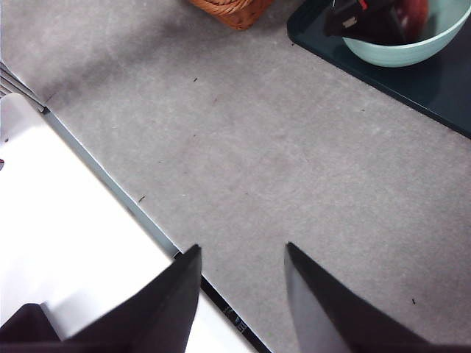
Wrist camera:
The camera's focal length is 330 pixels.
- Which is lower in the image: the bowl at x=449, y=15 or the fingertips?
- The fingertips.
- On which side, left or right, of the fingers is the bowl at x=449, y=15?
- Right.
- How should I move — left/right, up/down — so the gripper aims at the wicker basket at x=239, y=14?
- Left: 0.002 meters, up: 0.105 meters.
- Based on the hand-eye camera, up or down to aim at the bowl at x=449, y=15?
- Up.
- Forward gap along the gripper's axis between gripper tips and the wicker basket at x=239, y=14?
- 0.304 meters.
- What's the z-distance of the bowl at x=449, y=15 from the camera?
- 0.311 meters.
